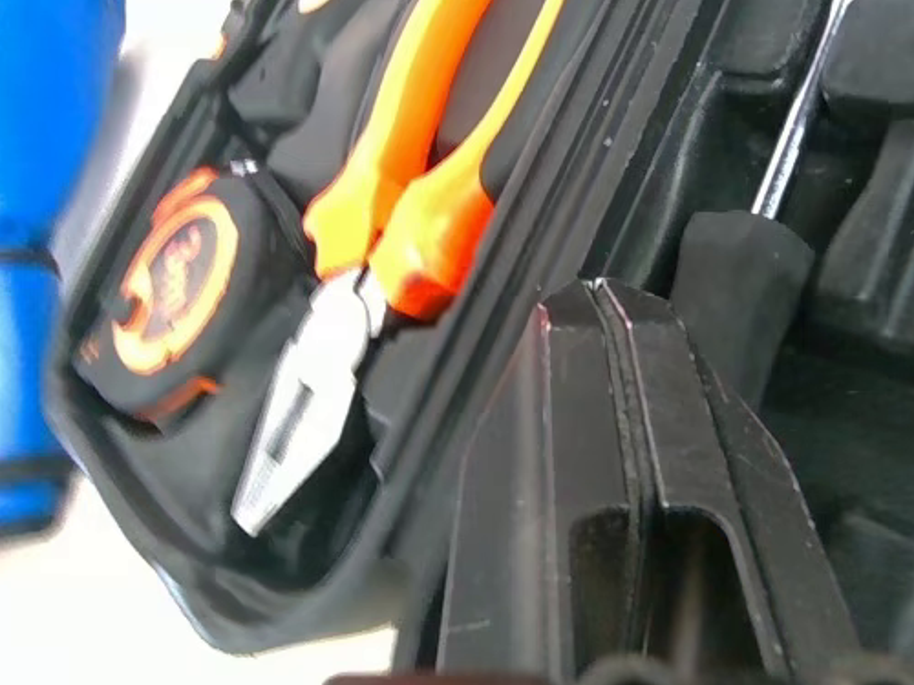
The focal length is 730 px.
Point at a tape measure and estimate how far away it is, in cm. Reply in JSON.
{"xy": [214, 262], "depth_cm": 14.3}
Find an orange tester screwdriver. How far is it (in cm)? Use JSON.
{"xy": [397, 229], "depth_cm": 11.3}
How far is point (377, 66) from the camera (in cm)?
13.9
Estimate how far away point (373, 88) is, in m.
0.134
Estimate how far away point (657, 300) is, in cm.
9.9
